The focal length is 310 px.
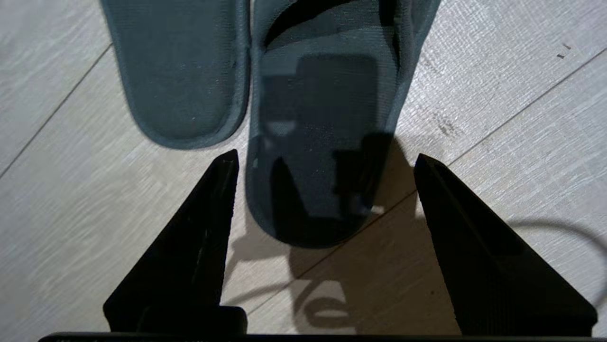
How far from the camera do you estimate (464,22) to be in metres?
0.167

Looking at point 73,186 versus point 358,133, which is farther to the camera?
point 73,186

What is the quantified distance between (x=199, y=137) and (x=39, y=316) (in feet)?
0.670

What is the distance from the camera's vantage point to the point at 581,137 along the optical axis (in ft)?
0.586

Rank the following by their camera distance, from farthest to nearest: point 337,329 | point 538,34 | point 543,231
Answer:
point 337,329, point 543,231, point 538,34

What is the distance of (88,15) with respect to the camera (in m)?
0.179

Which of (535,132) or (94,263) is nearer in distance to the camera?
(535,132)

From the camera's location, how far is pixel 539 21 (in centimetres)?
16.5

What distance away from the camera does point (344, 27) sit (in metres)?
0.163

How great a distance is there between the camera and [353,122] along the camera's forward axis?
174mm

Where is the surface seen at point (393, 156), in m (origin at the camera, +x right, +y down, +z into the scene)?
(0.055, -0.010, 0.190)

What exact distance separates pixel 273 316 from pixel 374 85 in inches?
6.93

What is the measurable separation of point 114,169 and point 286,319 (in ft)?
0.527

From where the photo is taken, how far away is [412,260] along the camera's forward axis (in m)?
0.209

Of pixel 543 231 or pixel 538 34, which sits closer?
pixel 538 34

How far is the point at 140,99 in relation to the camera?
18.5 cm

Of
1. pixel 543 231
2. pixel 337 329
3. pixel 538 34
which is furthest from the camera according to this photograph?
pixel 337 329

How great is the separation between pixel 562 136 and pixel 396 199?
4.03 inches

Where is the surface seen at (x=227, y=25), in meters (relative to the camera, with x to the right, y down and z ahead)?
(-0.042, -0.079, 0.164)

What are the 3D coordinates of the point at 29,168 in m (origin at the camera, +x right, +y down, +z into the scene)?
(-0.190, -0.002, 0.207)

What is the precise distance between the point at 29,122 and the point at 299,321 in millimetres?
230

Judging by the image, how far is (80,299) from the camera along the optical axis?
0.234 metres

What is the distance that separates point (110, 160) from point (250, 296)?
0.441 ft
